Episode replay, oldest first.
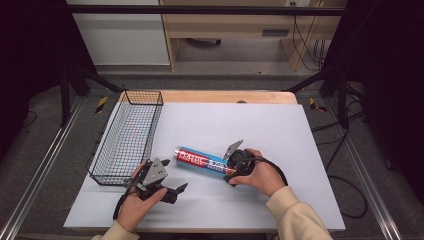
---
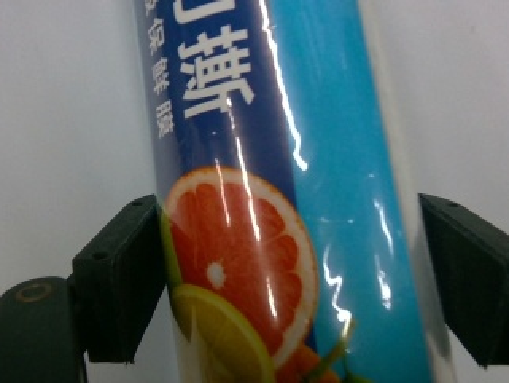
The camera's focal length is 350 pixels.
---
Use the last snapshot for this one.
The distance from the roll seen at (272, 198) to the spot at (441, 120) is 0.10 meters.
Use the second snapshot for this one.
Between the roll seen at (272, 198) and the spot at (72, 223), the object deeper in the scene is the spot at (72, 223).
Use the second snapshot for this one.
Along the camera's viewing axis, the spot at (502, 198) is 0.12 meters out.
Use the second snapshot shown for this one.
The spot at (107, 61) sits 0.12 meters from the camera.
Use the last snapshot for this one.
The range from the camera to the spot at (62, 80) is 0.11 meters.
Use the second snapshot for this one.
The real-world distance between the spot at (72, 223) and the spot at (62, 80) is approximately 0.05 meters.
